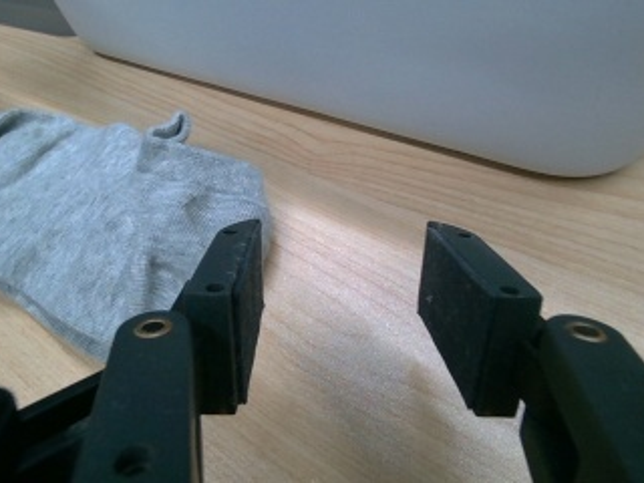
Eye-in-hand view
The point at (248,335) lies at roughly 8.0 cm from the camera.
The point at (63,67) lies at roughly 24.8 cm from the camera.
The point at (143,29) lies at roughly 20.7 cm from the camera.
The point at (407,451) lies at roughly 10.7 cm from the camera.
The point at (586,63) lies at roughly 11.7 cm from the camera.
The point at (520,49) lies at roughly 12.3 cm from the camera.
